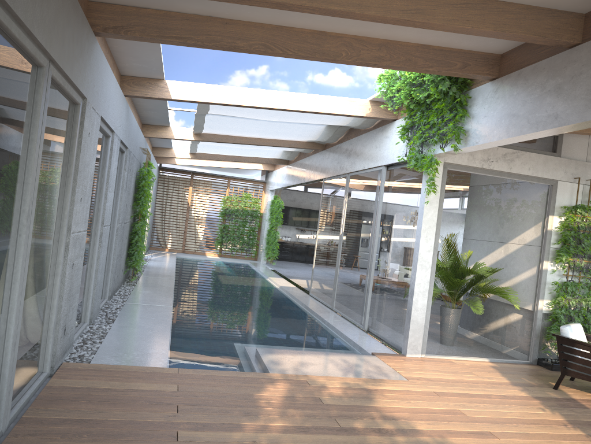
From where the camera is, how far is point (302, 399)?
15.4ft

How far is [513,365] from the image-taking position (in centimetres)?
707

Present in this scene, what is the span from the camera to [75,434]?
345 centimetres

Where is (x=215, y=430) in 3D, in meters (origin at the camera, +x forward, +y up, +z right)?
(3.77, -1.54, -0.59)

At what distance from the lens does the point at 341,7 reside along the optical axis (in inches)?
155

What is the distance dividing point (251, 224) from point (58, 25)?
16.5 m

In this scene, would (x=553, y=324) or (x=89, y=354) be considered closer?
(x=89, y=354)

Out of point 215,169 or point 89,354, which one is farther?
point 215,169

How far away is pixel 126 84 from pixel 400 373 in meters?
5.31

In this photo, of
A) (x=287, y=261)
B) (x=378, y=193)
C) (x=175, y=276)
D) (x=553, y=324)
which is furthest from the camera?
(x=287, y=261)

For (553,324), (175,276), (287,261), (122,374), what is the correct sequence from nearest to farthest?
(122,374)
(553,324)
(175,276)
(287,261)

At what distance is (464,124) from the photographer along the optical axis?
6.09 meters

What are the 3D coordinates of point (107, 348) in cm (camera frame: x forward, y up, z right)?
(559, -138, -205)

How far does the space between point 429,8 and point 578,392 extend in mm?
4804

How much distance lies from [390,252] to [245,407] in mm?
4276

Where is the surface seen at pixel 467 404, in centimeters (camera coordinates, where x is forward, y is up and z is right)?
(510, -182, 172)

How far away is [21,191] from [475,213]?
18.7 feet

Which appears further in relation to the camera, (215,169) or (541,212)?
(215,169)

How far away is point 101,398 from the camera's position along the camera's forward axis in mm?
4133

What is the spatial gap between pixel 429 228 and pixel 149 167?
6.57m

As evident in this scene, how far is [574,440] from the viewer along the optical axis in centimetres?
446

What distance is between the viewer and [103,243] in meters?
6.70

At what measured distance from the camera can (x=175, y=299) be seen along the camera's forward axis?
961 centimetres
